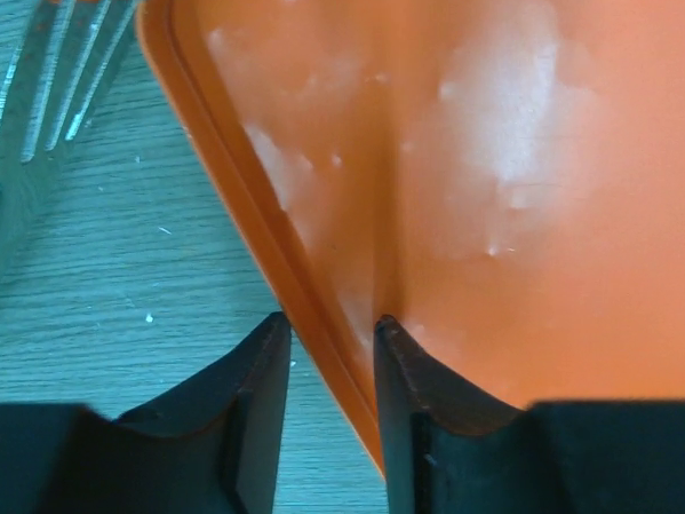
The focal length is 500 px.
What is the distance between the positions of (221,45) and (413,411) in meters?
0.099

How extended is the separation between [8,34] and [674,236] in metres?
0.185

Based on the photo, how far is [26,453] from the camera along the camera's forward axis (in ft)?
0.102

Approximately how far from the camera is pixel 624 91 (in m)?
0.121

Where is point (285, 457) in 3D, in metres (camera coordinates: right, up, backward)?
(-0.021, -0.075, -0.184)

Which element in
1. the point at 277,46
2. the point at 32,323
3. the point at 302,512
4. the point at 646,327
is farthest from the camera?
the point at 302,512

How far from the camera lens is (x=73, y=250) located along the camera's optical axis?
0.154 metres

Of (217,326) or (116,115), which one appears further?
(217,326)

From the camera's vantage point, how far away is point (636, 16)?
11.4 centimetres

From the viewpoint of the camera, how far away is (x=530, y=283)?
0.144m

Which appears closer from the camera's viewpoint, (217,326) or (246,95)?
(246,95)

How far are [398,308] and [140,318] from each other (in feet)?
0.280

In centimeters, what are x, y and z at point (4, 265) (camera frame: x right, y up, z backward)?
(-11.0, -0.3, -15.9)

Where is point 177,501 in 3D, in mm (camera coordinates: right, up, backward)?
(-17, -26, -51)

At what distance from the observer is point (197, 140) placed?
0.420 ft

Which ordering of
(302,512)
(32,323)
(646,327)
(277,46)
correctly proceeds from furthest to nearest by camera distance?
(302,512) > (32,323) > (646,327) > (277,46)

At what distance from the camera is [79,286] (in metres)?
0.160

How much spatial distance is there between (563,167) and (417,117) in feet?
0.132

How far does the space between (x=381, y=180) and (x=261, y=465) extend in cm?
7.9

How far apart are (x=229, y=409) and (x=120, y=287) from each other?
9.9 centimetres

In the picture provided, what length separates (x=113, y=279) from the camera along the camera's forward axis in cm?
15.7

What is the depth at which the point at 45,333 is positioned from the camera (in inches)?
6.67

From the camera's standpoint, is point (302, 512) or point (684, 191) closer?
point (684, 191)
